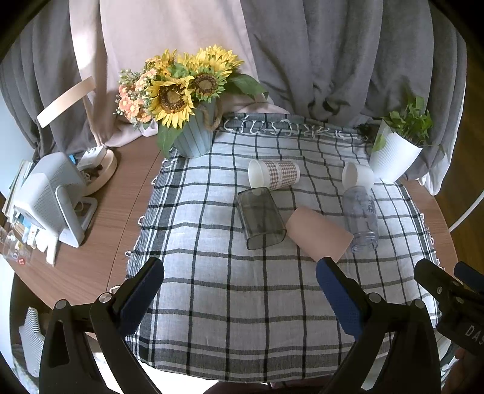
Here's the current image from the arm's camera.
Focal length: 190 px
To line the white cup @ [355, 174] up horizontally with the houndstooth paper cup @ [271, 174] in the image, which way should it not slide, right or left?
right

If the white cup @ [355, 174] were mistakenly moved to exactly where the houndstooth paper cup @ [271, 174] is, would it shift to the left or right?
left

